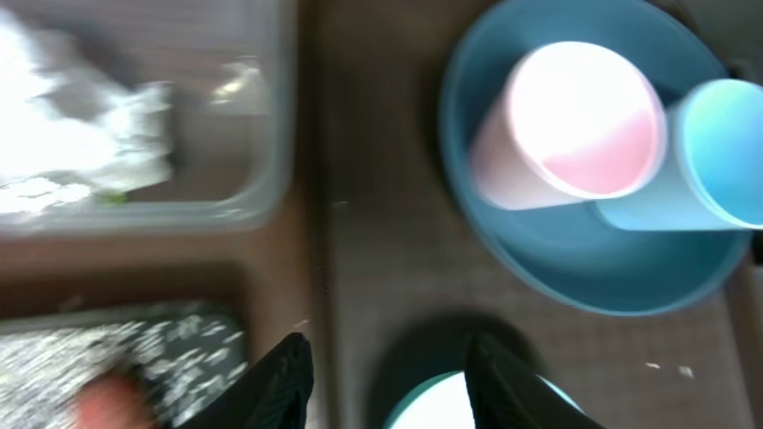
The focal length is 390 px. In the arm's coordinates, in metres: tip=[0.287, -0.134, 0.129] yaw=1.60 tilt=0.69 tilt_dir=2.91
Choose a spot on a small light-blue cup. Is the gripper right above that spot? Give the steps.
Small light-blue cup: at (703, 194)
Spot straight below the gripper: (334, 318)
Error right in the image ≈ 0.161 m
Error up in the image ≈ 0.060 m
Image right, in the arm's axes = (cos(yaw), sin(yaw)) = (cos(1.60), sin(1.60)) = (-0.029, 1.000)
Image up, in the arm's axes = (-sin(yaw), cos(yaw)) = (-1.000, -0.029)
Move = error right * image right + error up * image up = 0.161 * (-0.029, 1.000) + 0.060 * (-1.000, -0.029) = (-0.065, 0.159) m
Goal = tip + move = (0.287, -0.134) + (-0.065, 0.159) = (0.222, 0.025) m
Distance to move = sqrt((-0.065)^2 + 0.159^2) = 0.172 m
Lined up (within 0.02 m)? 0.172 >= 0.02, so no
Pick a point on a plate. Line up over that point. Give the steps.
Plate: at (624, 273)
Spot straight below the gripper: (334, 318)
Error right in the image ≈ 0.181 m
Error up in the image ≈ 0.028 m
Image right, in the arm's axes = (cos(yaw), sin(yaw)) = (cos(1.60), sin(1.60)) = (-0.029, 1.000)
Image up, in the arm's axes = (-sin(yaw), cos(yaw)) = (-1.000, -0.029)
Move = error right * image right + error up * image up = 0.181 * (-0.029, 1.000) + 0.028 * (-1.000, -0.029) = (-0.033, 0.180) m
Goal = tip + move = (0.287, -0.134) + (-0.033, 0.180) = (0.254, 0.046) m
Distance to move = sqrt((-0.033)^2 + 0.180^2) = 0.183 m
Already lined up (within 0.02 m)? 0.183 >= 0.02, so no
